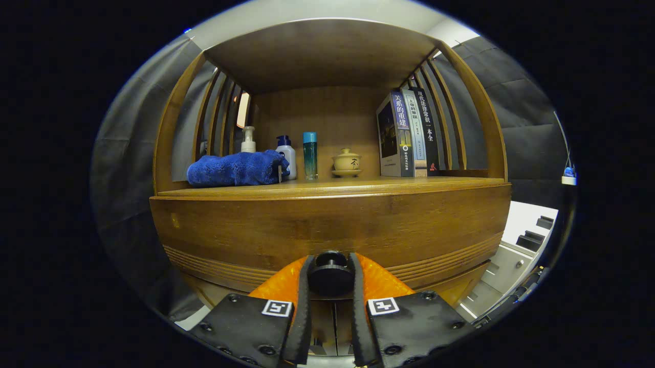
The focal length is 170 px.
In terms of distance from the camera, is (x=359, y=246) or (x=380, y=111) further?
(x=380, y=111)

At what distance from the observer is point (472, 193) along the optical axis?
14.7 centimetres

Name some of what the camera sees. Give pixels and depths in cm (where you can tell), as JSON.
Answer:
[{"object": "round dark knob", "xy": [330, 274], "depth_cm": 10.7}, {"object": "bench", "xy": [327, 186]}]

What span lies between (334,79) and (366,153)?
1.049 ft

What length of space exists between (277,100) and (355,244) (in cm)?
59.3

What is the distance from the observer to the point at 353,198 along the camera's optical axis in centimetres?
14.7

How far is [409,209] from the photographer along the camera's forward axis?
0.15m

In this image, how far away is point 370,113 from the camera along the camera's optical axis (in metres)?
0.51

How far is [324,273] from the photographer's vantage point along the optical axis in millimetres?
107

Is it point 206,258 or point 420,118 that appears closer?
point 206,258

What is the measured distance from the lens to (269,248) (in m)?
0.15

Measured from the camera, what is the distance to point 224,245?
151mm

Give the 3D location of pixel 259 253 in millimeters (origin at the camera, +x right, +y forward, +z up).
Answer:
(-75, 151, -75)

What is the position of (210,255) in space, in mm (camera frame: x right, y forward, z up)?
(-152, 152, -92)

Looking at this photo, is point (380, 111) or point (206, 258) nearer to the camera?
point (206, 258)

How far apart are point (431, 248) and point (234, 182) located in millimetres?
299

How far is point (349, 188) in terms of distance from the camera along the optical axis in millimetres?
152

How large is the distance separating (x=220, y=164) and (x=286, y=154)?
0.775ft
